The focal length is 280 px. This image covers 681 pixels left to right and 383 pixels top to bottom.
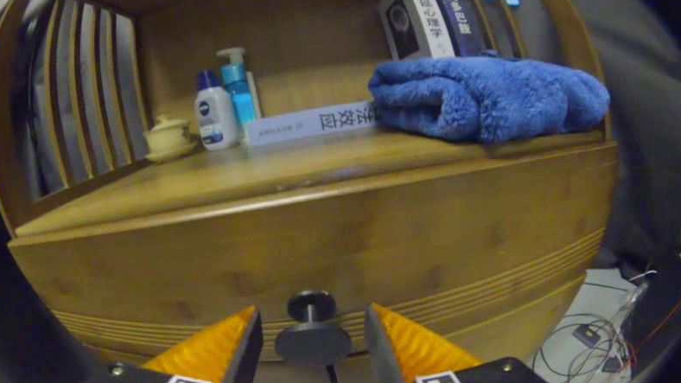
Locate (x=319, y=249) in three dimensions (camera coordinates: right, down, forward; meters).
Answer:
(-0.011, 0.034, 0.143)

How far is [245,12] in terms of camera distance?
0.400 metres

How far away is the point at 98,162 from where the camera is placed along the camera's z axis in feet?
0.925

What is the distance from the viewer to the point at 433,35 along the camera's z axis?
29.2cm

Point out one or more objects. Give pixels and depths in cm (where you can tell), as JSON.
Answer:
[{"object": "drawer knob", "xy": [312, 308]}, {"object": "worktop", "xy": [239, 181], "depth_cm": 15.1}]

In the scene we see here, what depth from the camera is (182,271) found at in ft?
0.452

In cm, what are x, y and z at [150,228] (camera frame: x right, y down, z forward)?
(-10.4, 2.2, 12.9)

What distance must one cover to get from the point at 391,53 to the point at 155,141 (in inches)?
16.83

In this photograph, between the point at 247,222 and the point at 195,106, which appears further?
the point at 195,106

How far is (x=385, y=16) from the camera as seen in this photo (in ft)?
1.303

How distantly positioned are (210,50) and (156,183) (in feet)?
1.216

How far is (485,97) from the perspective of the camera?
0.427 ft

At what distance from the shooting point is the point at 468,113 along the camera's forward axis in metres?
0.141

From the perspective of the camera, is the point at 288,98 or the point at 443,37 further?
the point at 288,98

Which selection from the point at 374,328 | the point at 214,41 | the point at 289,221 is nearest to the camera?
the point at 374,328

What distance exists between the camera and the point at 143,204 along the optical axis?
0.139 m

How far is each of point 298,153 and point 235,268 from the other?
0.109 m

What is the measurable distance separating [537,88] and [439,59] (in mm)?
68
